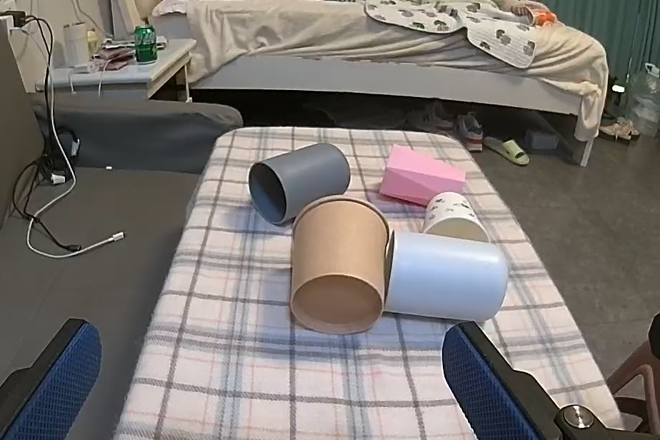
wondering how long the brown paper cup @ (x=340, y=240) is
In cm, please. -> 11.7 cm
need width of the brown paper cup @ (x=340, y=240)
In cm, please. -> 7.5 cm
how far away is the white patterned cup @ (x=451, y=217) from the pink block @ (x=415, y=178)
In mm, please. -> 120 mm
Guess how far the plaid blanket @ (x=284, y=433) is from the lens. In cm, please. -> 27.6 cm
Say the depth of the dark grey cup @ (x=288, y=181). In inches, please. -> 18.0 in
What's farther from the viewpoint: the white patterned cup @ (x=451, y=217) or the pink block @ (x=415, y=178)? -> the pink block
